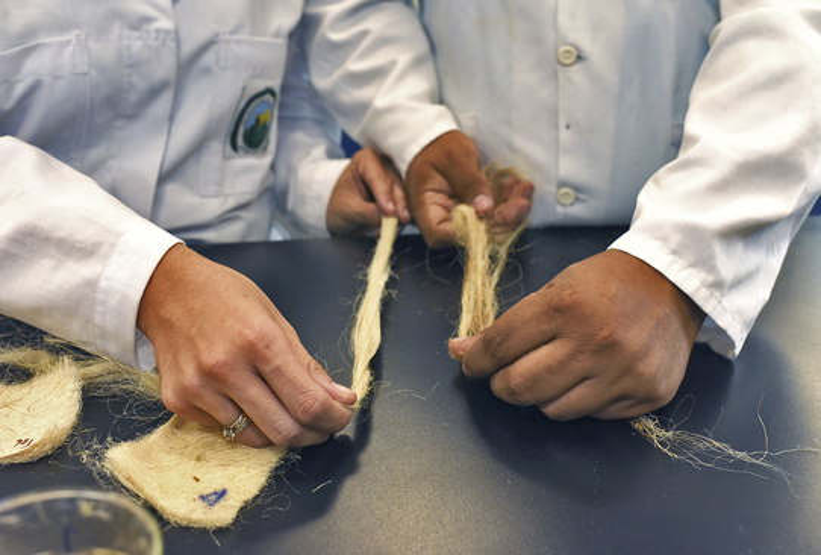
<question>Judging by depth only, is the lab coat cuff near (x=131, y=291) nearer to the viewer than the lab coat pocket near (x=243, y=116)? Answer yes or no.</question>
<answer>yes</answer>
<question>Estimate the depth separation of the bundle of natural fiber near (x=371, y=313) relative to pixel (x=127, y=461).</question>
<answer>135 mm</answer>
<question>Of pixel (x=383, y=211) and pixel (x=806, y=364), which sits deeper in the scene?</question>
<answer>pixel (x=383, y=211)</answer>
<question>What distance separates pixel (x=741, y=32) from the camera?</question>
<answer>546 mm</answer>
